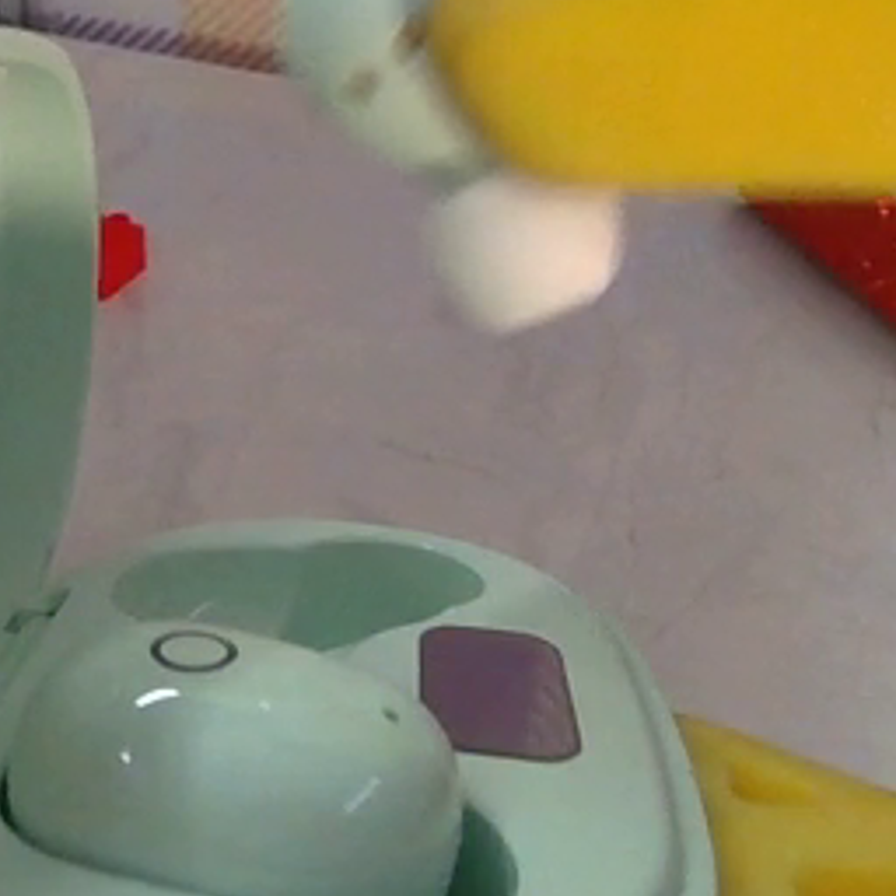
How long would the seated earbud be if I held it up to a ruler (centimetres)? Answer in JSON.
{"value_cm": 2.0}
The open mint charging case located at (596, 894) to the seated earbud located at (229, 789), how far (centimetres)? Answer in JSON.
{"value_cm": 1.6}
